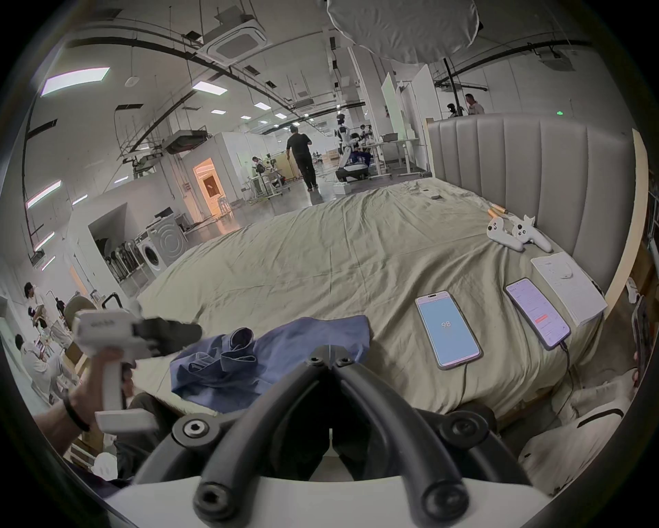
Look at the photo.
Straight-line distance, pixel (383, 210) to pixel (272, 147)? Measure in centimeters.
779.5 centimeters

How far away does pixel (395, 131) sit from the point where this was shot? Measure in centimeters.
339.1 centimeters

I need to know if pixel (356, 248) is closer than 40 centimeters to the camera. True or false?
false

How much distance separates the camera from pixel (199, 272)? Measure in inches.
31.0 inches

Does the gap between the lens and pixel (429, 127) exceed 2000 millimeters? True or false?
false

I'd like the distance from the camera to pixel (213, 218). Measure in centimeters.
595.9 centimeters

